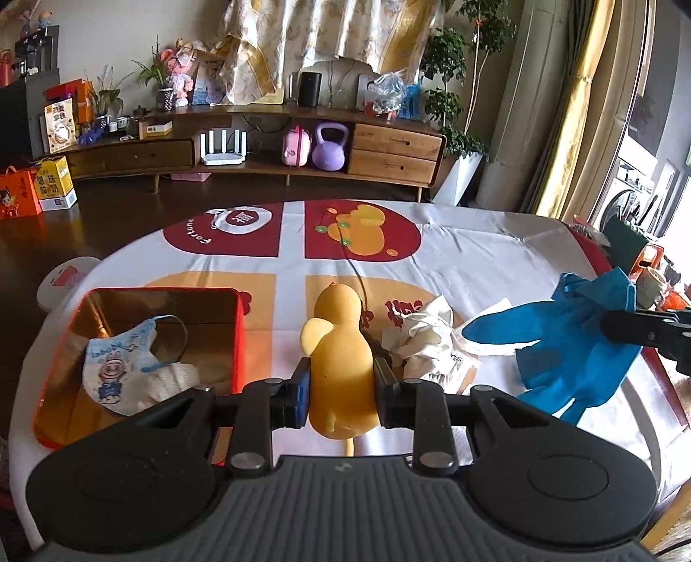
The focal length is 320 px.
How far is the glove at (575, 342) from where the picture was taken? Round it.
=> 17 centimeters
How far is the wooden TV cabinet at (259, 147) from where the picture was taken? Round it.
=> 179 centimeters
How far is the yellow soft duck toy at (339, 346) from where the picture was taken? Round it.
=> 14 centimeters
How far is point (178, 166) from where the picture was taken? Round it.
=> 152 centimeters
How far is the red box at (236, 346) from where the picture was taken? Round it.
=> 26 centimeters
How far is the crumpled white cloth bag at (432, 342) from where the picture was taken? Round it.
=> 32 centimeters
